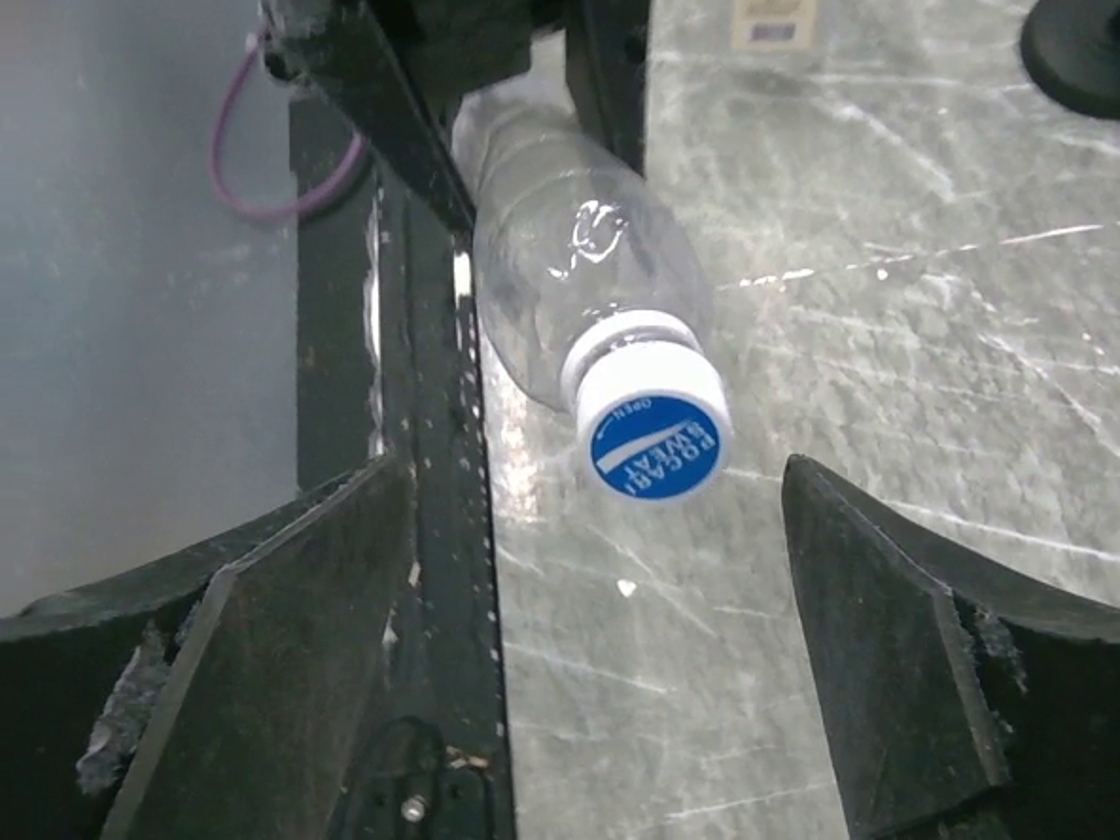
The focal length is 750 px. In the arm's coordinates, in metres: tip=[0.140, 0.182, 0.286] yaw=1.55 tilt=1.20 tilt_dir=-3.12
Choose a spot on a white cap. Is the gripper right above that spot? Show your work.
White cap: at (653, 422)
Going straight down, the gripper lands at: (592, 474)
Gap right in the picture ~ 0.014 m
Gap up in the picture ~ 0.007 m
Picture right, in the arm's axes = (cos(yaw), sin(yaw)) = (cos(1.55), sin(1.55)) = (0.021, 1.000)
Picture up, in the arm's axes = (-sin(yaw), cos(yaw)) = (-1.000, 0.021)
Move = gap right * picture right + gap up * picture up = 0.014 * (0.021, 1.000) + 0.007 * (-1.000, 0.021) = (-0.007, 0.014) m
New position = tip + move = (0.140, 0.182) + (-0.007, 0.014) = (0.133, 0.196) m
Length of the move = sqrt((-0.007)**2 + 0.014**2) = 0.016 m
Lined up (within 0.02 m)? 0.016 < 0.02, so yes
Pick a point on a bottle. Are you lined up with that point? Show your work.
Bottle: at (591, 280)
Going straight down, the gripper lands at: (592, 474)
Gap right in the picture ~ -0.001 m
Gap up in the picture ~ 0.045 m
Picture right, in the arm's axes = (cos(yaw), sin(yaw)) = (cos(1.55), sin(1.55)) = (0.021, 1.000)
Picture up, in the arm's axes = (-sin(yaw), cos(yaw)) = (-1.000, 0.021)
Move = gap right * picture right + gap up * picture up = -0.001 * (0.021, 1.000) + 0.045 * (-1.000, 0.021) = (-0.045, 0.000) m
New position = tip + move = (0.140, 0.182) + (-0.045, 0.000) = (0.095, 0.182) m
Length of the move = sqrt((-0.045)**2 + 0.000**2) = 0.045 m
Lined up (within 0.02 m)? 0.045 >= 0.02, so no
